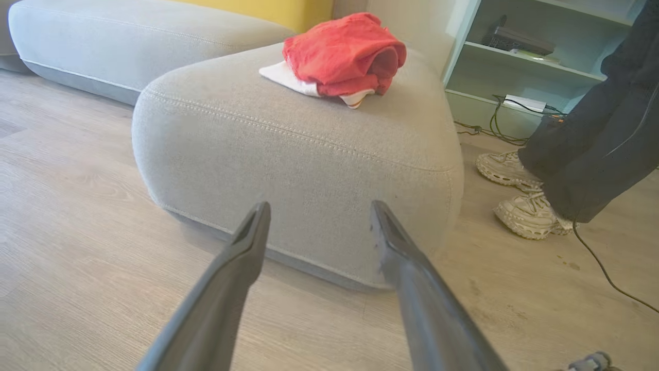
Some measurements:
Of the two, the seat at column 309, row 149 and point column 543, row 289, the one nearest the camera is the seat at column 309, row 149.
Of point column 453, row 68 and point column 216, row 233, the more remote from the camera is point column 453, row 68.
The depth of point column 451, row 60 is 136 centimetres.
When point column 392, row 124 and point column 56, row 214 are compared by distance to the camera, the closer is point column 392, row 124.
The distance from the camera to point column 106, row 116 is 95 centimetres.
